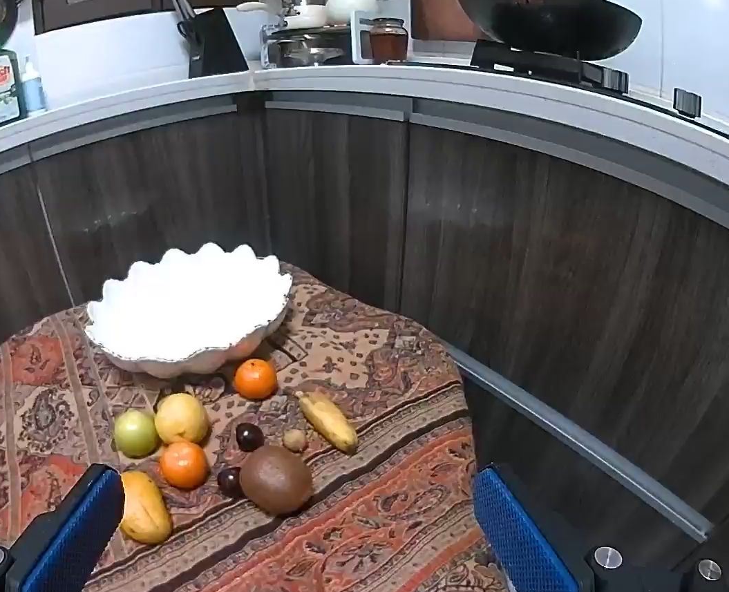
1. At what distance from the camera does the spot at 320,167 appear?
0.710 m
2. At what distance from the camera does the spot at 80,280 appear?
0.657 m
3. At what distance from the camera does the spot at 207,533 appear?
0.305 m
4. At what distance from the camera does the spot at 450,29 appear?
0.960 m
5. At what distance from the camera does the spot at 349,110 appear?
0.610 m
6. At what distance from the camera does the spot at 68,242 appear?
0.615 m
